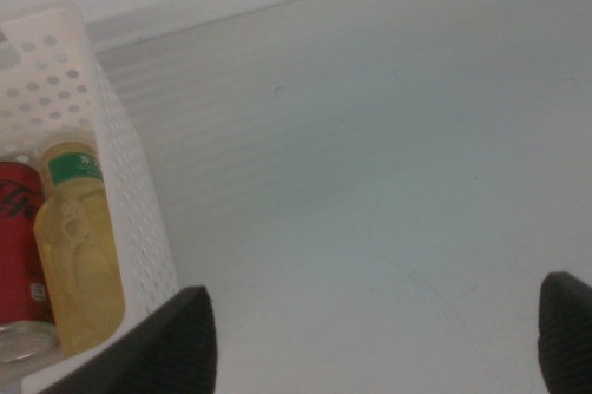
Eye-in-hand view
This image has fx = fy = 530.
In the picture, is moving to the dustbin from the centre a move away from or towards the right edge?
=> away from
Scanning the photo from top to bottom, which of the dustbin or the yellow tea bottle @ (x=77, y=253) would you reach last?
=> the yellow tea bottle
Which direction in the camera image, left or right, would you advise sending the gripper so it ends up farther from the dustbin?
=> right
